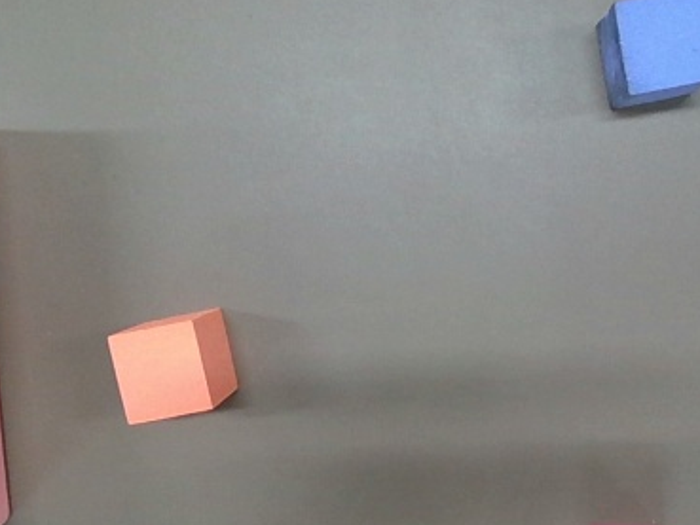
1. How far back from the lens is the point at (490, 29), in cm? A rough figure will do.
51 cm
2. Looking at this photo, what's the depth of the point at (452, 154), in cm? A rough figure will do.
52 cm
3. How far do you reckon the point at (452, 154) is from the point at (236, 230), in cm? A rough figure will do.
17 cm
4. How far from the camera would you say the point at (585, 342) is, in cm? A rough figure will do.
52 cm
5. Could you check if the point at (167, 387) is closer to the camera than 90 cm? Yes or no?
Yes
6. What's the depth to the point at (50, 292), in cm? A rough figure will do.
58 cm
